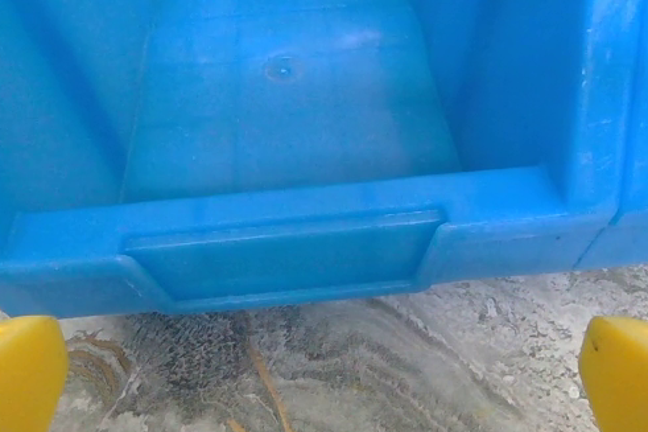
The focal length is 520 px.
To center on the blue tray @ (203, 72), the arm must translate left.
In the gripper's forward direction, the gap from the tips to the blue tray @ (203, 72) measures 155 mm.
